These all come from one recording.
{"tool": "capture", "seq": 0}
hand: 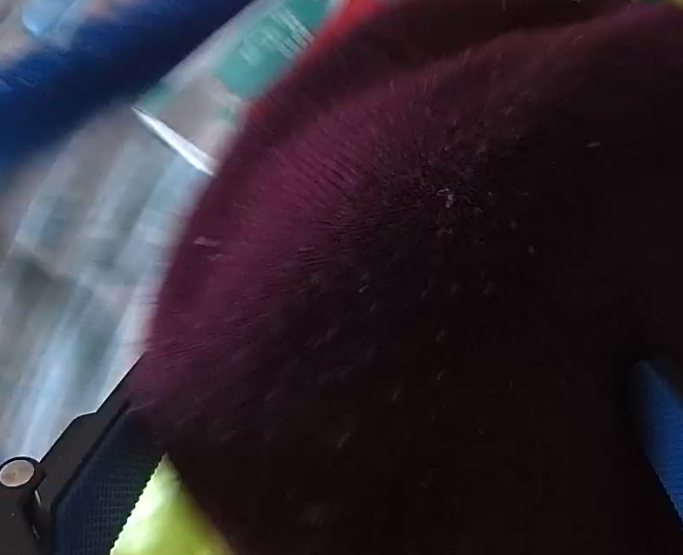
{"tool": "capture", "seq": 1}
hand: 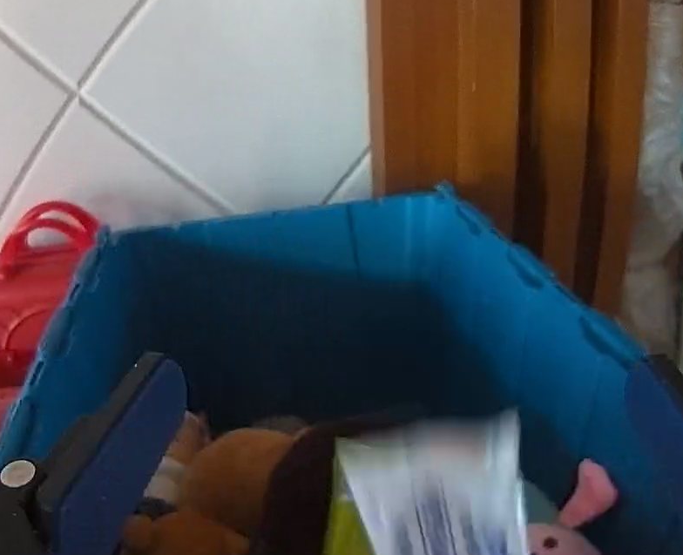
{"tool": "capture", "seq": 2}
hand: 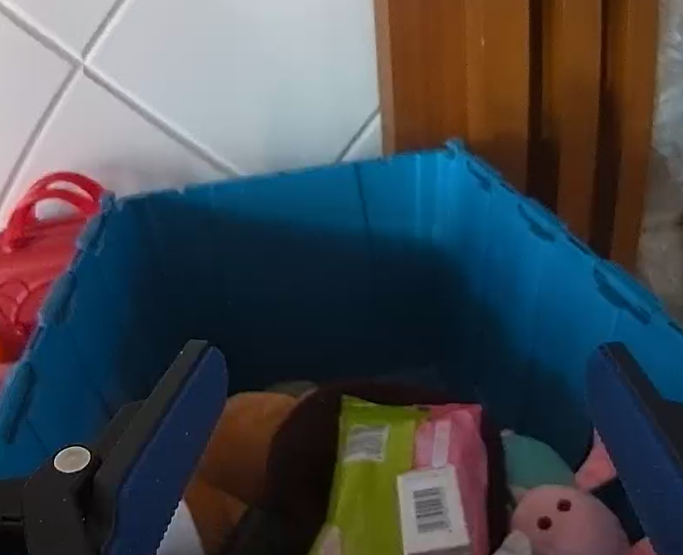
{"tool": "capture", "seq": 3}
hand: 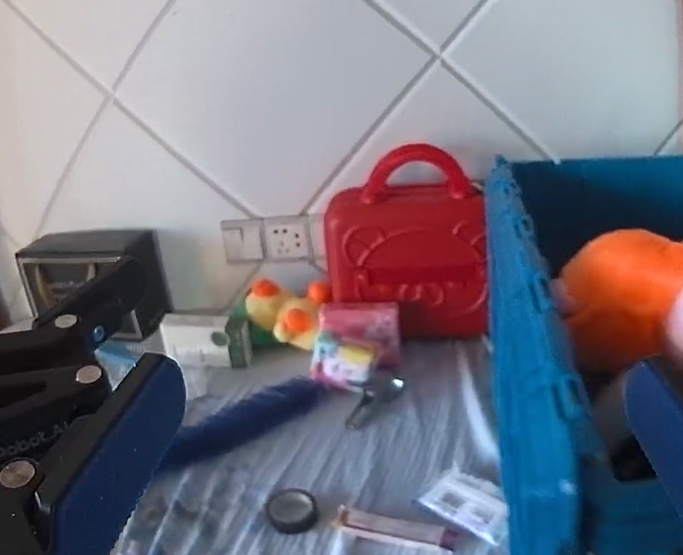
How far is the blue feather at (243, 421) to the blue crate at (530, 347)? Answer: roughly 49 centimeters
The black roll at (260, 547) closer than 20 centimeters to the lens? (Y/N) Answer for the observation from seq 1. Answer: N
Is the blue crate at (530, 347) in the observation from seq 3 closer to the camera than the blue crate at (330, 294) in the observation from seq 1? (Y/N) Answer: Y
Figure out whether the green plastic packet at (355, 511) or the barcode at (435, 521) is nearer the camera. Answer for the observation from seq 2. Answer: the barcode
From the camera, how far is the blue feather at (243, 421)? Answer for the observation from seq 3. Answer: roughly 69 centimeters
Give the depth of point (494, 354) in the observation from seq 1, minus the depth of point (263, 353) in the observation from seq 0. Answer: 39 centimeters
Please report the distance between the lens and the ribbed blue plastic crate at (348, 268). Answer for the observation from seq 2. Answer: roughly 63 centimeters
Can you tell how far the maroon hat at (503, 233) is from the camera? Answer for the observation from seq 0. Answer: roughly 9 centimeters
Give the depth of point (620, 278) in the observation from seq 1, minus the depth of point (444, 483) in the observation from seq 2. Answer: 68 centimeters
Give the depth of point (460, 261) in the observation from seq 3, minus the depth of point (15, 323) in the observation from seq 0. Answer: 58 centimeters
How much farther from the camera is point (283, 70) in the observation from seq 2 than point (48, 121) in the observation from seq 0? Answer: 51 centimeters
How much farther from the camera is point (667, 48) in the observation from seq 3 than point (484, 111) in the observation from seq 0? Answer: 66 centimeters
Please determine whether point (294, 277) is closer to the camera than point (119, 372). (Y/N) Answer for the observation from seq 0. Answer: Y
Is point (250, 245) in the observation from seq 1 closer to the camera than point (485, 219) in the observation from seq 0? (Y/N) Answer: N
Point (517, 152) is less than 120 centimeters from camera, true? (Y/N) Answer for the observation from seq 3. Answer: Y
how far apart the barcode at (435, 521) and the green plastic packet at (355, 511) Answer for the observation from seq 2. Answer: roughly 5 centimeters
